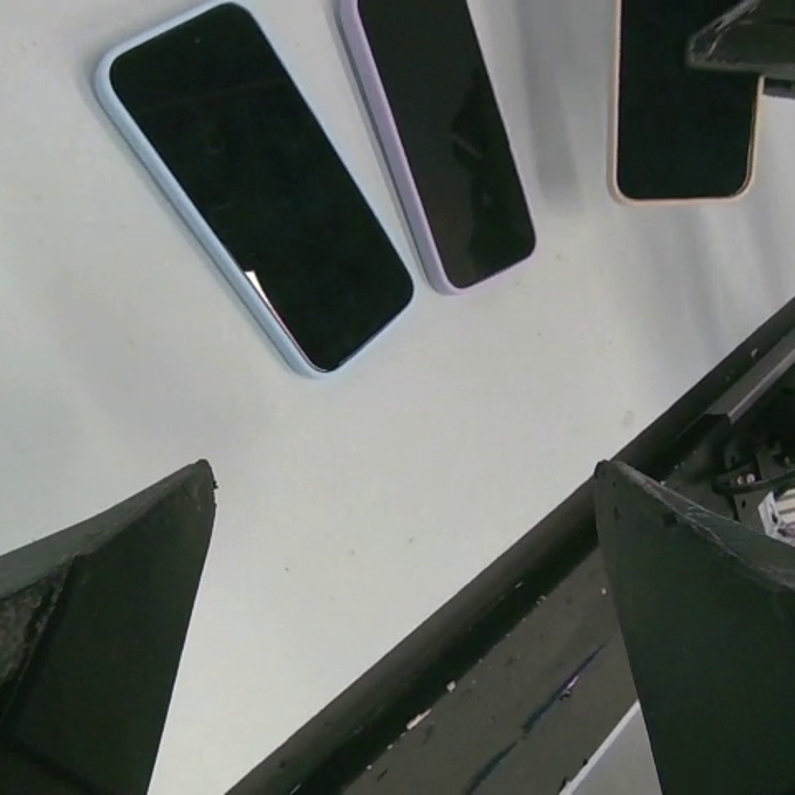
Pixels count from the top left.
- If the end effector travels 110 mm straight along where it's pointed, does it stop short of the black phone at column 686, row 120? Answer yes or no.
- Yes
- How far is the phone case at column 123, row 120 from the end of the gripper fingers?
- 184 mm
- left/right distance from the fingertips to the black phone at column 686, row 120
- Right 145 mm
